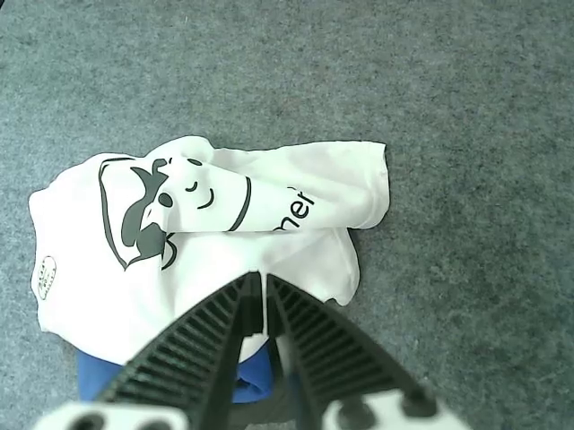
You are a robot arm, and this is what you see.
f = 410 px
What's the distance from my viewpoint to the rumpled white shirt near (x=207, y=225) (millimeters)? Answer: 254 millimeters
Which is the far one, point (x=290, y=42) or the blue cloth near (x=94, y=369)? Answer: point (x=290, y=42)
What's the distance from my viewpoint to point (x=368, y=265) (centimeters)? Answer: 30.3 centimeters
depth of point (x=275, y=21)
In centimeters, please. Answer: 35.5 centimeters
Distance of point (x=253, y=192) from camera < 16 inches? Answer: yes
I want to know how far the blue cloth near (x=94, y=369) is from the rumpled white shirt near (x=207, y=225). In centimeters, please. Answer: 13.3 centimeters
